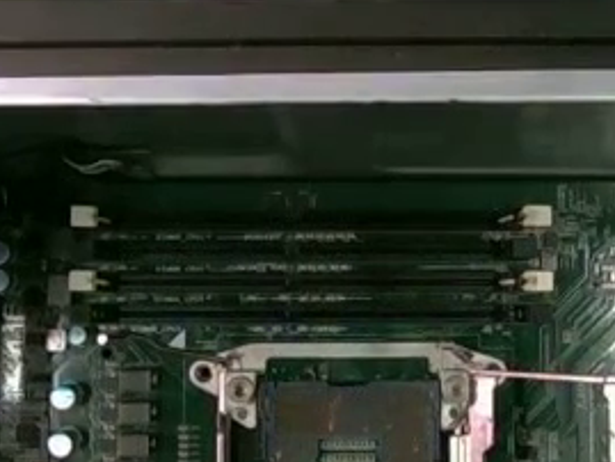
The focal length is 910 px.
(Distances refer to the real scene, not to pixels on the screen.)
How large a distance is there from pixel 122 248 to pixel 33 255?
0.031 metres

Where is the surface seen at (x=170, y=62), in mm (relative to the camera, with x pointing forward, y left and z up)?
(154, 23, 28)

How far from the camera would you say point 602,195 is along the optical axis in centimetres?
29.7

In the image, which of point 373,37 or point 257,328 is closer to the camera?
point 373,37

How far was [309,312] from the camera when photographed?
0.971ft

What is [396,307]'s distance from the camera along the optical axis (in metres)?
0.294

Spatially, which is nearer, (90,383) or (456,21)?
(456,21)

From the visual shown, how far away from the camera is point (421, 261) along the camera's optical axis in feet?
0.968

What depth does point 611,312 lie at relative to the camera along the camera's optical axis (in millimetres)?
293

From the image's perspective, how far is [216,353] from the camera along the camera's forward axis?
0.296 m

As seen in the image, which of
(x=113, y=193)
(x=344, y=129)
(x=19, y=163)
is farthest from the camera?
(x=113, y=193)

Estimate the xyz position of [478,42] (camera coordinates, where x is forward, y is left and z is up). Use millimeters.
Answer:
(151, -29, 32)

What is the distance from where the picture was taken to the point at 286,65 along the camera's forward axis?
15.3 cm

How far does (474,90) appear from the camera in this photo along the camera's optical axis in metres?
0.151

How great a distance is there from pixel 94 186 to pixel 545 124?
0.152m

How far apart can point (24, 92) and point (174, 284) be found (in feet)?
0.492

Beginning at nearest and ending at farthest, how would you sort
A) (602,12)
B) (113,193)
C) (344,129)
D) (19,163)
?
(602,12) < (344,129) < (19,163) < (113,193)

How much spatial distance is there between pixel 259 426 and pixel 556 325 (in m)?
0.102

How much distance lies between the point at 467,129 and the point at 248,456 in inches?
5.11

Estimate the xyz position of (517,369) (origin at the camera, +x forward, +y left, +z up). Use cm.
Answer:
(29.2, -6.9, -4.5)

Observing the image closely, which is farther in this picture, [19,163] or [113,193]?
[113,193]

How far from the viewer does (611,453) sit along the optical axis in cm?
28.9

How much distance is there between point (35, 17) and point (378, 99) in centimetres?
6.0
